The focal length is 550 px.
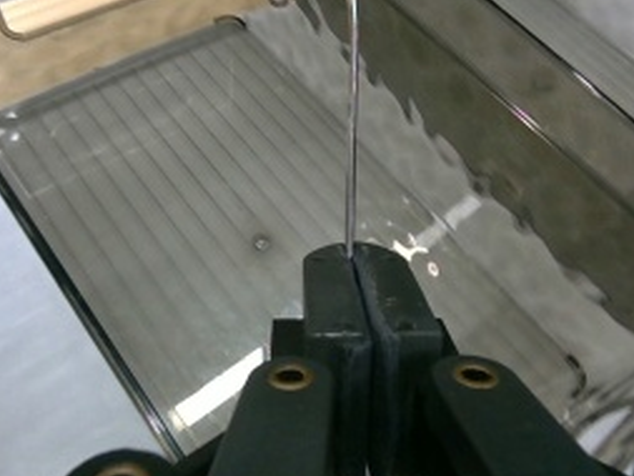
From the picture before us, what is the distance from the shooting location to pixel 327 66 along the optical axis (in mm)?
275

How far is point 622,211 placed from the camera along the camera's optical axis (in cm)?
17.4

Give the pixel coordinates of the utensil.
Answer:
(352, 101)

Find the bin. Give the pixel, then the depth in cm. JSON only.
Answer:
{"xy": [151, 164], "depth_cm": 24.5}

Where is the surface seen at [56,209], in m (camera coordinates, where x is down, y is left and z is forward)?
(-0.012, 0.110, 0.226)

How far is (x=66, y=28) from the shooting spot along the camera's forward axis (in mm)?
244

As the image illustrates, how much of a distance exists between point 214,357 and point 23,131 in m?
0.138

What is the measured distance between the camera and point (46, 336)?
20.1 centimetres

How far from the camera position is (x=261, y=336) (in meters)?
0.211

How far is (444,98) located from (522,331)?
0.101 m

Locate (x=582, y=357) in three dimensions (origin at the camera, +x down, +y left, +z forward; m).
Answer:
(0.049, -0.108, 0.222)

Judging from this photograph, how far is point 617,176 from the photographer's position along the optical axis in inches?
7.97

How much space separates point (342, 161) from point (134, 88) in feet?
0.355

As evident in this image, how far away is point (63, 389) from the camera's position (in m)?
0.193

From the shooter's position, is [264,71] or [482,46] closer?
[482,46]

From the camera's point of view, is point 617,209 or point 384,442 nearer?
point 384,442

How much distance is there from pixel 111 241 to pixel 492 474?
0.199 m

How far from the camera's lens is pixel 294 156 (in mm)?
259

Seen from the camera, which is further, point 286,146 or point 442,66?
point 286,146
